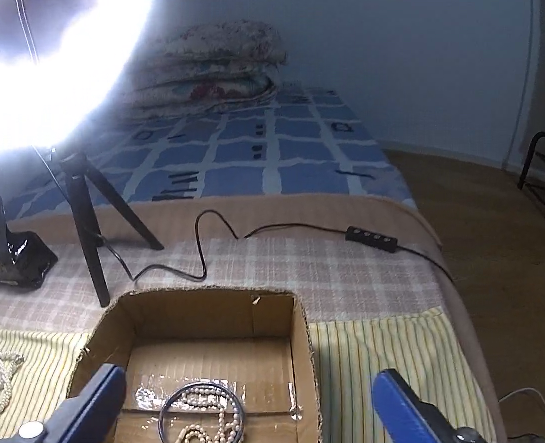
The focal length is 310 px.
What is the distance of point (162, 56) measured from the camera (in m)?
0.855

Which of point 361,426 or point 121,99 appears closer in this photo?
point 361,426

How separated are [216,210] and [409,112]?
1415mm

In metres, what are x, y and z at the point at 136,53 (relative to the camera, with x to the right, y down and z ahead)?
(-0.426, -0.584, 0.850)

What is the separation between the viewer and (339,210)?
461 millimetres

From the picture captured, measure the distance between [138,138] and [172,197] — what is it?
1.441 ft

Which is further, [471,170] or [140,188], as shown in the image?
[471,170]

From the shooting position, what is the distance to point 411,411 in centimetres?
7.5

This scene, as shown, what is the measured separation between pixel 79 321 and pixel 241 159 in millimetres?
473

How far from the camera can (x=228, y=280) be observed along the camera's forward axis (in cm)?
34.4

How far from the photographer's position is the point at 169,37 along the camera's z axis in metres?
0.838

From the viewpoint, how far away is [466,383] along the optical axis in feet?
0.709

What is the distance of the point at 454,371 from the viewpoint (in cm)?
23.0

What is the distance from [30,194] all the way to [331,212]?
753 mm

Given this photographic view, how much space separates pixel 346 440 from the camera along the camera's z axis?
0.190 metres

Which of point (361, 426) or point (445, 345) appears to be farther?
point (445, 345)

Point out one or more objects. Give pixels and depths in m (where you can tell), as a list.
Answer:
- pearl strand [210,436]
- dark bangle [238,423]
- cardboard box [203,311]: 0.256 m
- tripod [88,231]: 0.305 m

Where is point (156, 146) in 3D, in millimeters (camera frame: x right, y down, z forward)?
(-302, -211, 772)
